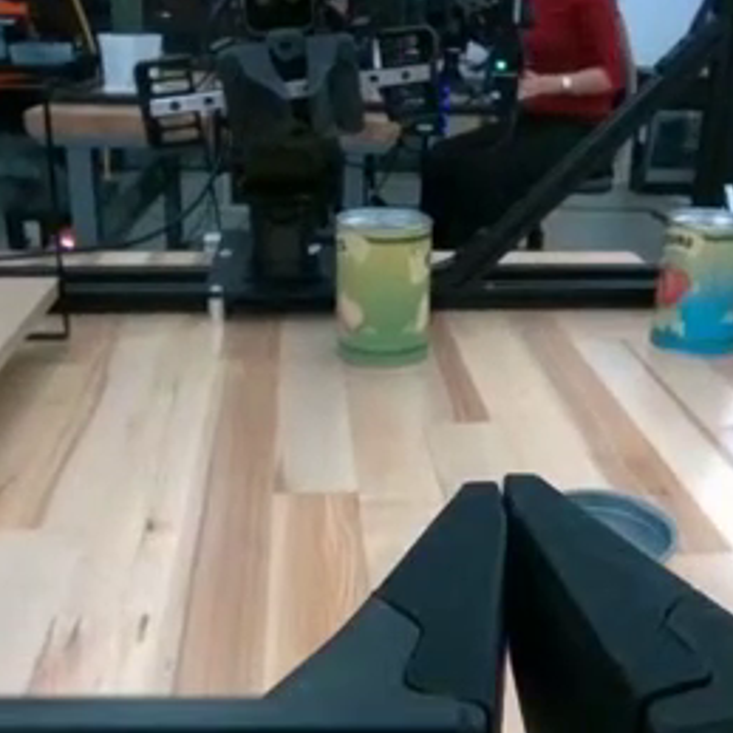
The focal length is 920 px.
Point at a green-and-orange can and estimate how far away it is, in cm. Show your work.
Location: (383, 236)
Edges: (383, 210), (383, 363)
Apparent size = 363 - 210 = 153 px
Physical size ≈ 10.7 cm
Depth = focal length × physical size / apparent size = 920 × 10.7 / 153 = 64.3 cm
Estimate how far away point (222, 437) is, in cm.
53.8
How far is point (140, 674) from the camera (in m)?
0.348
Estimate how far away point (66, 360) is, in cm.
64.0
